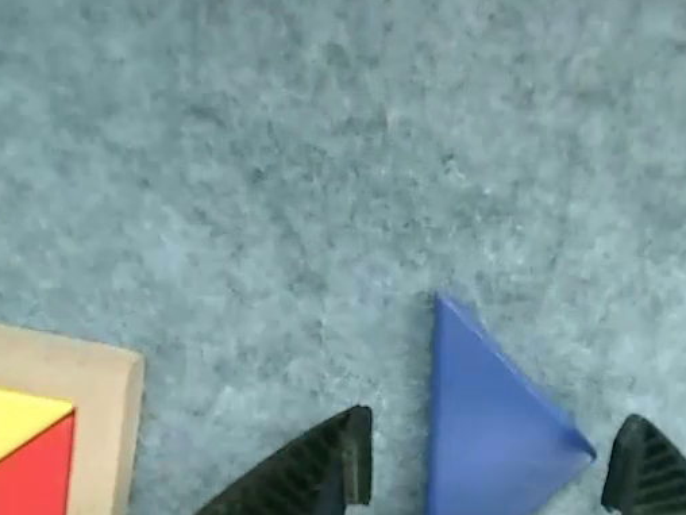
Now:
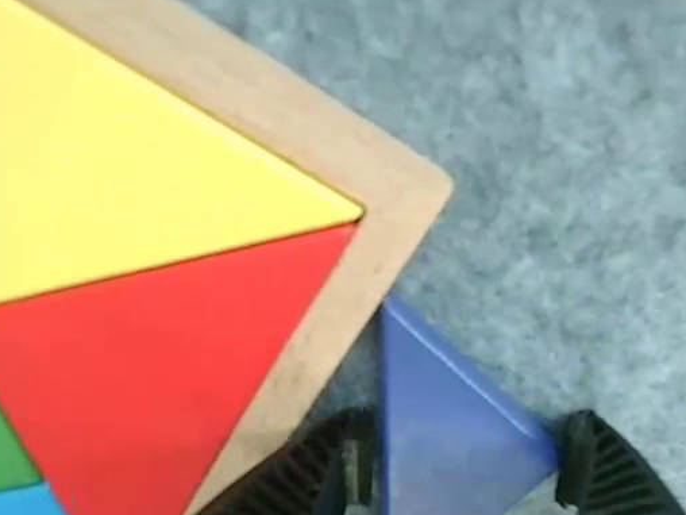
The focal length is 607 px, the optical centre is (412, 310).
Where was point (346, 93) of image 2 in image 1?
[45, 325]
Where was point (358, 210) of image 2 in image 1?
[69, 404]
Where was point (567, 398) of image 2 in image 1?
hidden
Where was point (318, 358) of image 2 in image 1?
out of view
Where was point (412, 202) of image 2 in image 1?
[102, 383]
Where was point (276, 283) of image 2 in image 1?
[34, 478]
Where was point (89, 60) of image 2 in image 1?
out of view
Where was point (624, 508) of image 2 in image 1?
on the gripper
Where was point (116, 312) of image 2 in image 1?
out of view
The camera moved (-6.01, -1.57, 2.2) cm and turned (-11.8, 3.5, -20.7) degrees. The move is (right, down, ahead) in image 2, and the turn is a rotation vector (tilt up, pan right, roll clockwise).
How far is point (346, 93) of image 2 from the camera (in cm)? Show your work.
Match in image 1: (45, 325)
Lens distortion: small
With the camera's turn undone = (45, 325) rotated by (11.8, -3.5, 20.7) degrees = (20, 49)
Shift in x = 20 − 346 = -326 px
Pixels from centre = 20 − 412 = -392 px
Depth = (focal length × move right − pixels from centre × move ahead) / shift = (607 × (-6.01) − (-392) × 2.2) / (-326) = (-3648.07 − (-862.4)) / (-326) = -2785.67 / (-326) = 8.5 cm
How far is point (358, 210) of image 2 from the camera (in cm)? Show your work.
Match in image 1: (69, 404)
Lens distortion: small
With the camera's turn undone = (69, 404) rotated by (11.8, -3.5, 20.7) degrees = (26, 142)
Shift in x = 26 − 358 = -332 px
Pixels from centre = 26 − 412 = -386 px
Depth = (focal length × move right − pixels from centre × move ahead) / shift = (607 × (-6.01) − (-386) × 2.2) / (-332) = (-3648.07 − (-849.2)) / (-332) = -2798.87 / (-332) = 8.4 cm
